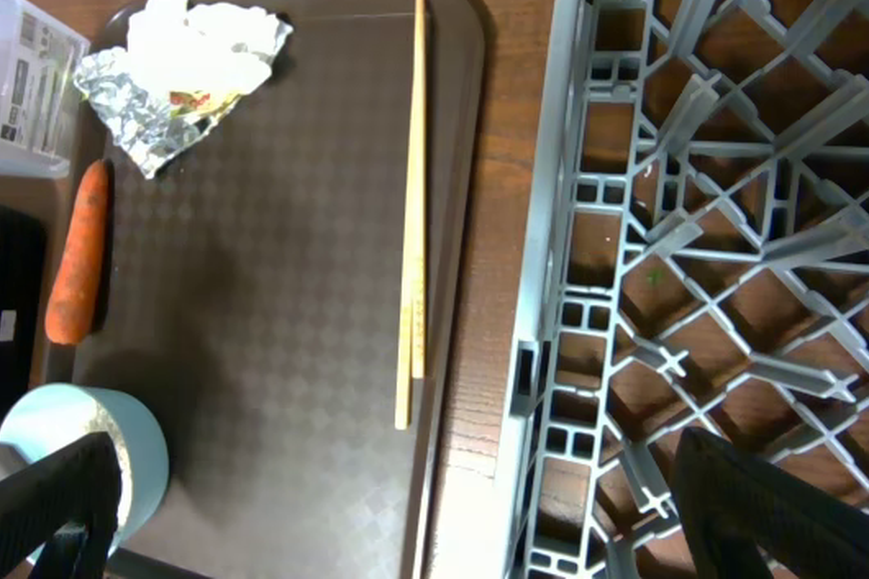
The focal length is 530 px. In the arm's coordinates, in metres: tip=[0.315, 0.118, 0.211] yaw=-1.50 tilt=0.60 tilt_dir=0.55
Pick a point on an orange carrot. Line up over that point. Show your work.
Orange carrot: pixel (72, 299)
Going straight down, the gripper lands at: (518, 377)
Gap right in the image: about -0.303 m
Gap up in the image: about 0.047 m
Image right, in the arm's axes = (cos(yaw), sin(yaw)) = (cos(-1.50), sin(-1.50)) = (0.071, -0.997)
Image up, in the arm's axes = (-sin(yaw), cos(yaw)) = (0.997, 0.071)
Move = gap right * image right + gap up * image up = -0.303 * (0.071, -0.997) + 0.047 * (0.997, 0.071) = (0.025, 0.305) m
Target = tip + move = (0.315, 0.118) + (0.025, 0.305) = (0.340, 0.423) m
Distance to move = sqrt(0.025^2 + 0.305^2) = 0.306 m
Lined up before the move (within 0.02 m)? 0.306 >= 0.02, so no
